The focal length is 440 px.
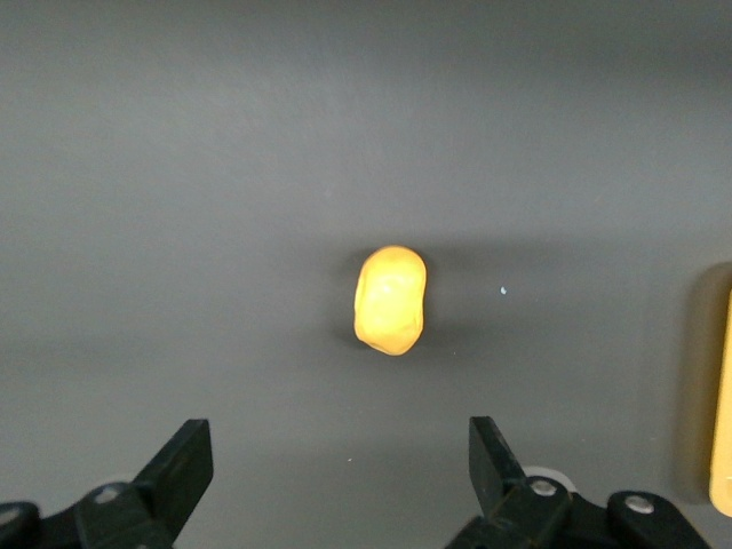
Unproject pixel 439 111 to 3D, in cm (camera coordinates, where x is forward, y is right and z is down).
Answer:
(36.8, 5.8, -14.0)

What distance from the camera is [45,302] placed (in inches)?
15.59

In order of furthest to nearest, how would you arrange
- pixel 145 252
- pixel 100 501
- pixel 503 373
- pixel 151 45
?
pixel 503 373, pixel 145 252, pixel 151 45, pixel 100 501

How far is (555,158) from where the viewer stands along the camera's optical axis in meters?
0.379

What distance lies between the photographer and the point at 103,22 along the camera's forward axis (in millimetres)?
346

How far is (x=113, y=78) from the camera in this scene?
355 millimetres

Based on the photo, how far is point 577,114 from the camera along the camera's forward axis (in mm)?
372

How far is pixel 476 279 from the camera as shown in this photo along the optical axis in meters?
0.403

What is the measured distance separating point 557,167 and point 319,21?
23.2cm

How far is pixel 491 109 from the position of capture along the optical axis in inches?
14.52

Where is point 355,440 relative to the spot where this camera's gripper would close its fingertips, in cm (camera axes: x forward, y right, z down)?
(27.3, -0.4, 9.7)

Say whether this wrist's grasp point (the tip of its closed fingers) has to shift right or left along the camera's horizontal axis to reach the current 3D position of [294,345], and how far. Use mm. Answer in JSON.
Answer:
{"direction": "left", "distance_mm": 59}

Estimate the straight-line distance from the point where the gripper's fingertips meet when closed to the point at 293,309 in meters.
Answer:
0.250

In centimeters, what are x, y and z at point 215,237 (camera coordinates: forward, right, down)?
(38.7, -13.5, -3.7)

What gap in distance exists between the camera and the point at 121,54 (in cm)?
35.1

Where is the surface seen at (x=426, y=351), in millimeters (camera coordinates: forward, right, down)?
(418, 53, 68)

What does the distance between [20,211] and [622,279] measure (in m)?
0.537

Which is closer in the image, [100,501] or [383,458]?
[100,501]

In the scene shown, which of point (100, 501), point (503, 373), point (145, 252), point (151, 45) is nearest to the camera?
point (100, 501)

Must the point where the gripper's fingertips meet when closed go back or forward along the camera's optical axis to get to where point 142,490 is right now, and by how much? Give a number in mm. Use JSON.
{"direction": "back", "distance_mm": 51}

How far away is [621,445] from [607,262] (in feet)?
0.634

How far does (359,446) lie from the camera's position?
43.9 centimetres

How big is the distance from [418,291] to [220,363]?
20.0cm

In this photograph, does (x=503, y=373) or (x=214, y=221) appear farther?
(x=503, y=373)

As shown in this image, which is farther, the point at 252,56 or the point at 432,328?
the point at 432,328

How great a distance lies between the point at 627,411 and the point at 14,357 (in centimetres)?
58.9

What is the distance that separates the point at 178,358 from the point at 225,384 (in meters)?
0.050
